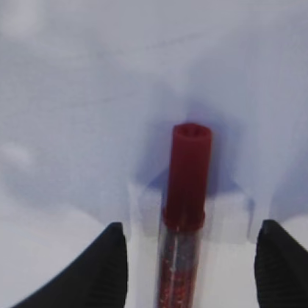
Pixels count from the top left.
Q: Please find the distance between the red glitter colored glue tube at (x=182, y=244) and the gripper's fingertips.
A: 0.6 cm
